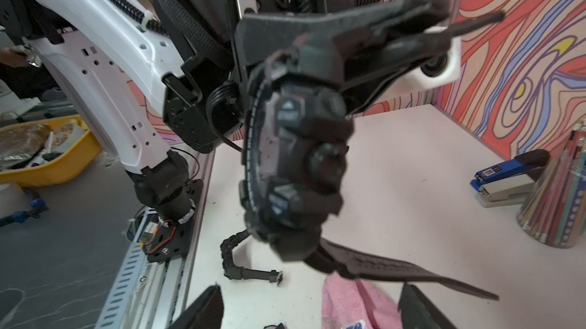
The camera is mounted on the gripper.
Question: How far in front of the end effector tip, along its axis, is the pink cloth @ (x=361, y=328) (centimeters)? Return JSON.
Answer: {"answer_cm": 11.7}

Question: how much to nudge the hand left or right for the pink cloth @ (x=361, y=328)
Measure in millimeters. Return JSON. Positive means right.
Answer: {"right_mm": 58}

